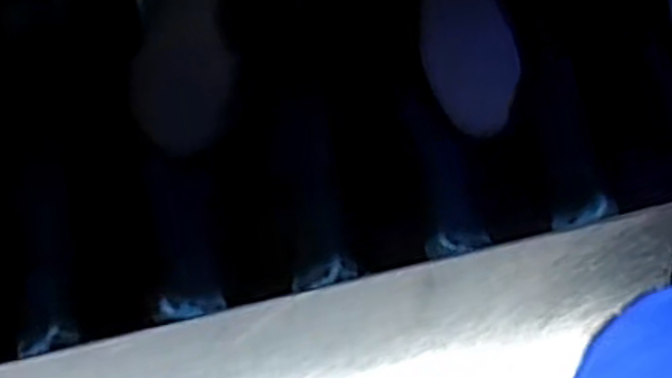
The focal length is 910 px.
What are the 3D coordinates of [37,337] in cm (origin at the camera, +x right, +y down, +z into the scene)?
(-20.1, 10.1, 65.1)

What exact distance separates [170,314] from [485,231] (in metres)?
0.23

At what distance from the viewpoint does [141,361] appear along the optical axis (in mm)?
573

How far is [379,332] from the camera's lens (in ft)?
1.84

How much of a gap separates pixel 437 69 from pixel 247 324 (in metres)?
0.24

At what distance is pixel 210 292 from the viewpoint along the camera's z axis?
2.152 feet

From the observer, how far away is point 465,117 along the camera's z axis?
678 mm

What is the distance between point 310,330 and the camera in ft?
1.86

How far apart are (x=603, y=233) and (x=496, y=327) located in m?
0.10

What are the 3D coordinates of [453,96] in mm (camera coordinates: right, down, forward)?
(89, -70, 681)

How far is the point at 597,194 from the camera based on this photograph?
0.64 m

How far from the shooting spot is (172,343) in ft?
1.89

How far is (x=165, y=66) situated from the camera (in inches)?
26.83

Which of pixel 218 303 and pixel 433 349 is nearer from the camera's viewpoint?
pixel 433 349

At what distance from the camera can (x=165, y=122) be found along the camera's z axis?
644mm

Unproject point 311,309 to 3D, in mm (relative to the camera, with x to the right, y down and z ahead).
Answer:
(-14, 75, 573)

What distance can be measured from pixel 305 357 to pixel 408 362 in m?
0.06

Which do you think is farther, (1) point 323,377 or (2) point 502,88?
(2) point 502,88

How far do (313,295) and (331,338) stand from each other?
0.03 meters

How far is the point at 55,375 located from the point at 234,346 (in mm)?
109
